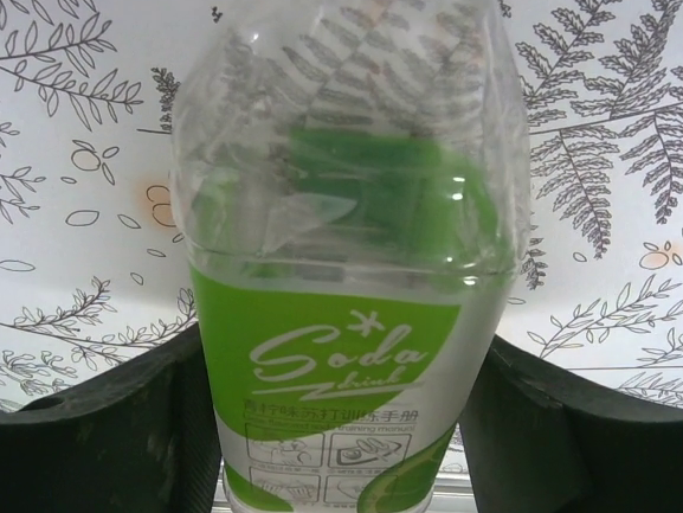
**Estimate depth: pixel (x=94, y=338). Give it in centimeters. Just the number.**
15.9

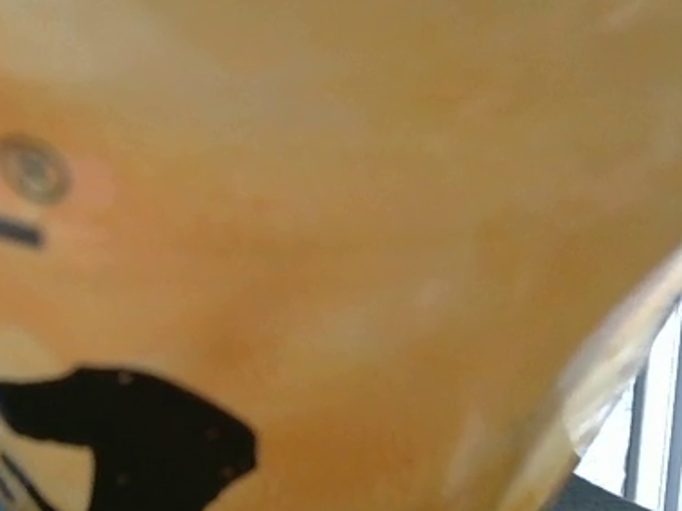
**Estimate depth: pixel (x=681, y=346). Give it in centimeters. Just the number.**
30.7

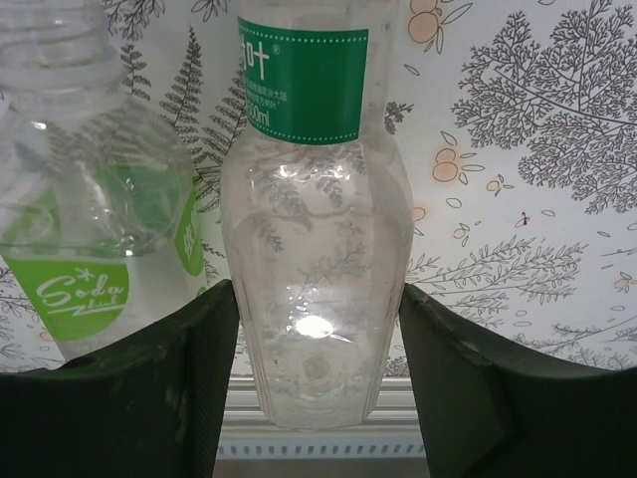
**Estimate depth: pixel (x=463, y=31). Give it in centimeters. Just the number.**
13.4

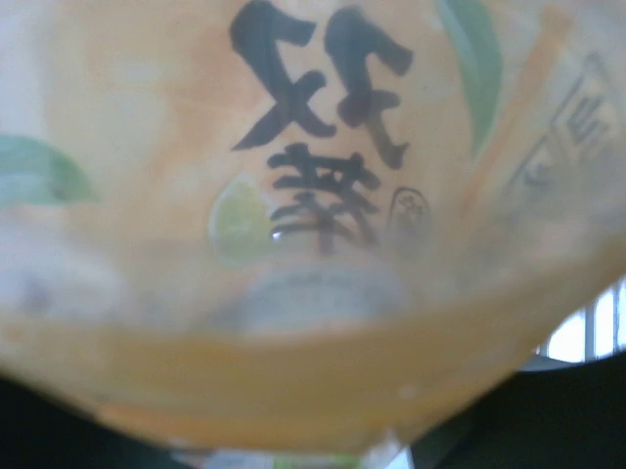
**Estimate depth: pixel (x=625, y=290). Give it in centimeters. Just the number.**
26.0

